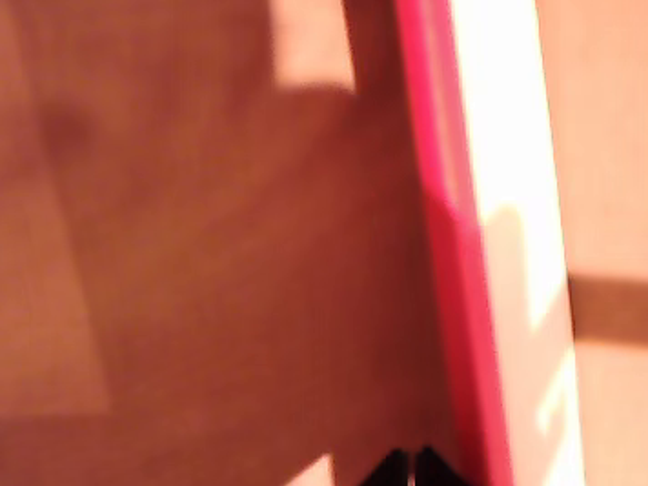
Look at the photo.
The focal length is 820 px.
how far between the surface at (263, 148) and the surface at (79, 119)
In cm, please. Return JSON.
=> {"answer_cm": 3.1}
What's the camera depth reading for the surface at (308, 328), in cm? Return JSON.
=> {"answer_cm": 15.4}
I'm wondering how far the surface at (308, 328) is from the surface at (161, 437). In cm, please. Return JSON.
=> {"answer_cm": 3.3}
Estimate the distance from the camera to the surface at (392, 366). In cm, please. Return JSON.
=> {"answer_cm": 15.7}
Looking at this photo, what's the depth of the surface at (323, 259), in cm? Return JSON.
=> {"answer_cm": 15.3}
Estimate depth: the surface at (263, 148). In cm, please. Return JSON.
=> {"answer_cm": 14.9}
